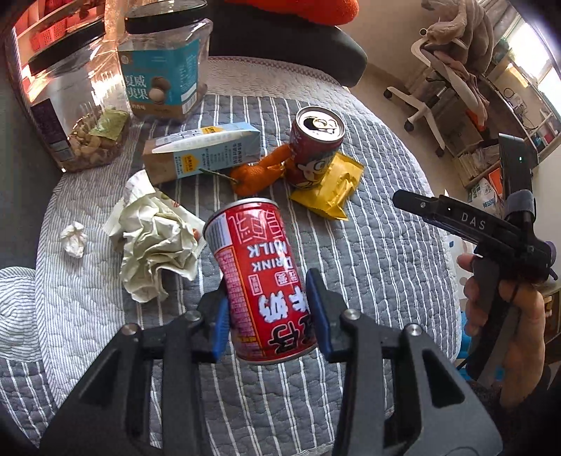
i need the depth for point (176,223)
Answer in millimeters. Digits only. 149
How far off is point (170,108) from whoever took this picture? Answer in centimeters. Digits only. 21.5
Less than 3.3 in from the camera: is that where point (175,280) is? No
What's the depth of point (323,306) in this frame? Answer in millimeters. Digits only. 84
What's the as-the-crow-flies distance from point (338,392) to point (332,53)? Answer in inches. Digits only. 23.4
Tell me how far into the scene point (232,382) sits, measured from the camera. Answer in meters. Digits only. 0.156
